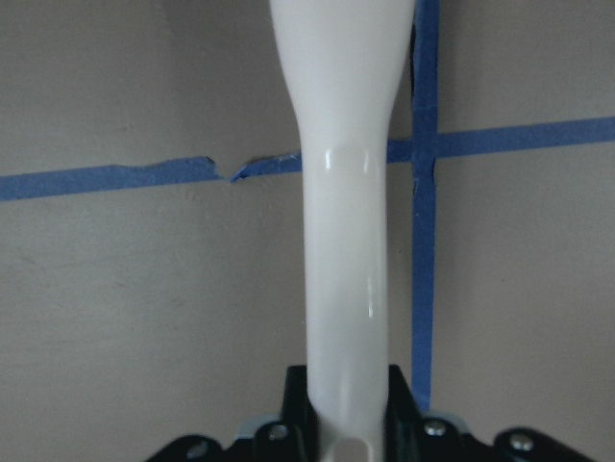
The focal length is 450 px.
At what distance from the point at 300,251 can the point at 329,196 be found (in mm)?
71

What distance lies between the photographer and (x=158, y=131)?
0.171 metres

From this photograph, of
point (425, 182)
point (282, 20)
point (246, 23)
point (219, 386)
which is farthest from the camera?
point (219, 386)

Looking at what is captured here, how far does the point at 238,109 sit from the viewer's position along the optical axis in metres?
0.169

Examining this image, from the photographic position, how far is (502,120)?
17.4cm

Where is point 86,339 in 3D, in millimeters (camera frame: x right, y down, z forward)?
(-102, 49, 205)

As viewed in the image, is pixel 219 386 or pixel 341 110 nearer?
pixel 341 110

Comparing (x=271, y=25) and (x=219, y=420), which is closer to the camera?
(x=271, y=25)

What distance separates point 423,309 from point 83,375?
164 mm

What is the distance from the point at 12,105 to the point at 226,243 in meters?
0.095

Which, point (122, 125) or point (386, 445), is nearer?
point (386, 445)

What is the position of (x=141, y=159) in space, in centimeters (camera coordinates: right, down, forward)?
(-6.5, -2.9, 17.5)

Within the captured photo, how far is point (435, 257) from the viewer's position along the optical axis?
195 mm

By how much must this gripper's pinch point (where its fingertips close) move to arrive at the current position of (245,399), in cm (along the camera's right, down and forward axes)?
(-4.4, 2.5, 6.2)

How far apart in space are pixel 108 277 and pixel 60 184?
4.4cm

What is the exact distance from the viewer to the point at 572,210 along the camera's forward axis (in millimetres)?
190

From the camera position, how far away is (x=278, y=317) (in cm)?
20.5

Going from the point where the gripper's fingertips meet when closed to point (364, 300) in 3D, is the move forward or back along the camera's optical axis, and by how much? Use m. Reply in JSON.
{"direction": "back", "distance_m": 0.034}

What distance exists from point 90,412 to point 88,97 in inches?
6.00

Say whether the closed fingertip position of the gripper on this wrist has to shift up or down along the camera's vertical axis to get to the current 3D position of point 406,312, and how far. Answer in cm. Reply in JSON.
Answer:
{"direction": "up", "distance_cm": 2.1}

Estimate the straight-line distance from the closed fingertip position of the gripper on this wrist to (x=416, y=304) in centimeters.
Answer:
6.3

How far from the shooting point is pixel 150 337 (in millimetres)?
206

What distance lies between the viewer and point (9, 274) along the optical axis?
0.191m

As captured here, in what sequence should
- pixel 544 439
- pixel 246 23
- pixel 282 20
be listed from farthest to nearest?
1. pixel 246 23
2. pixel 282 20
3. pixel 544 439

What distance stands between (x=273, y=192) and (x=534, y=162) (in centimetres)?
10.7

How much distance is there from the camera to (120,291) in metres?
0.196

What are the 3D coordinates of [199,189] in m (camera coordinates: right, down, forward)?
(-0.044, -0.018, 0.180)
